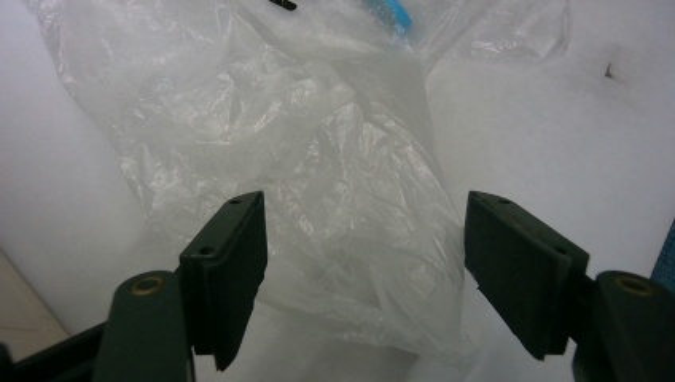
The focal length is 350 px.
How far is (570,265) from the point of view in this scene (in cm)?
6.5

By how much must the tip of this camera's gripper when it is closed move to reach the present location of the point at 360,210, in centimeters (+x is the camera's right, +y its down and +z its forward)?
(-0.2, 0.1, 1.4)

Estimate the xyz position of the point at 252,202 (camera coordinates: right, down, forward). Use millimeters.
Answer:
(-22, 3, 92)

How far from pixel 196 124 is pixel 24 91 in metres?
0.104

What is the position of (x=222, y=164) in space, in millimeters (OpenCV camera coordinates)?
(-52, -12, 157)

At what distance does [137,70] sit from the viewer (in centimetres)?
18.7

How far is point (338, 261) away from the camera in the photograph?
0.380 feet

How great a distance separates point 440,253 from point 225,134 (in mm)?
112

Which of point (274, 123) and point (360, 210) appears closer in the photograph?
point (360, 210)

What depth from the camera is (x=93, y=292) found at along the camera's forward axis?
135 millimetres

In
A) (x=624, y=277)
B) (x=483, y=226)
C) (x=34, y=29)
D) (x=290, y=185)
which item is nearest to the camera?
(x=624, y=277)

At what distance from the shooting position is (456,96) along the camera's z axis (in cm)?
16.8

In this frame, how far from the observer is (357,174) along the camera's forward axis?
13.8 centimetres

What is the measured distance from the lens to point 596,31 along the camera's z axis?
0.590ft

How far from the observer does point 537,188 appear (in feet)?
0.474

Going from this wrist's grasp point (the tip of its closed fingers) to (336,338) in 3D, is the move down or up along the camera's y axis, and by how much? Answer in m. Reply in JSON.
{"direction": "down", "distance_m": 0.046}

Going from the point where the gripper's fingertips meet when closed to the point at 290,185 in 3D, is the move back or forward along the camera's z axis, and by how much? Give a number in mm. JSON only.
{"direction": "forward", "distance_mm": 29}

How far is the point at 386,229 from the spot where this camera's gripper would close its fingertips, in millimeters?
12

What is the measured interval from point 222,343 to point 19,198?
15.2 centimetres

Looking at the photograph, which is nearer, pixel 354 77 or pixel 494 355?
pixel 494 355

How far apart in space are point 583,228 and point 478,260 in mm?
73

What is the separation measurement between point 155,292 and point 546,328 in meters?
0.077

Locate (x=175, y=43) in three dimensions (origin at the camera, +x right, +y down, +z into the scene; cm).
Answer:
(-9.1, -8.3, 19.4)

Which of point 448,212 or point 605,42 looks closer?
point 448,212

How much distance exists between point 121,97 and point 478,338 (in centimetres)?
19.9

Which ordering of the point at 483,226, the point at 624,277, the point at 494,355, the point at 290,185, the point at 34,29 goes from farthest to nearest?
1. the point at 34,29
2. the point at 290,185
3. the point at 494,355
4. the point at 483,226
5. the point at 624,277

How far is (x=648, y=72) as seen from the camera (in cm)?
16.6
